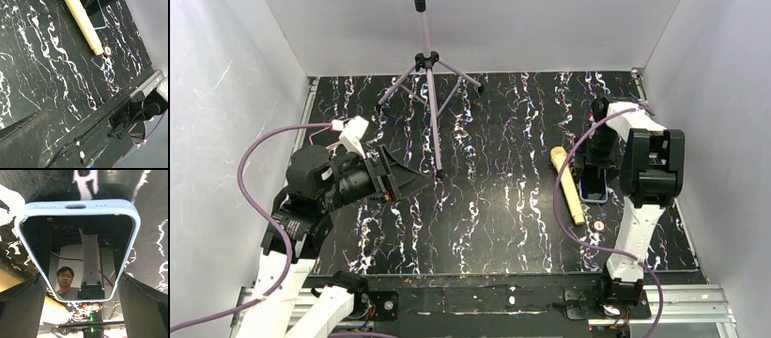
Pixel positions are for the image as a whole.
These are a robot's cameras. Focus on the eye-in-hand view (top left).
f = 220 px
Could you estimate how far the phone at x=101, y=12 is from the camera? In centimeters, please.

I'd estimate 69.0 cm.

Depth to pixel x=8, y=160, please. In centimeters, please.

Approximately 9.9 cm.

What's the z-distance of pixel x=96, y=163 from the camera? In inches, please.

Close to 21.3 in.

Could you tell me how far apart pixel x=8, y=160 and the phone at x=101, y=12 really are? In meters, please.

Best guess: 0.649 m.

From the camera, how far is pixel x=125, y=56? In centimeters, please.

Pixel x=125, y=56 sits about 72.6 cm away.

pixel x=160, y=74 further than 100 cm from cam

no

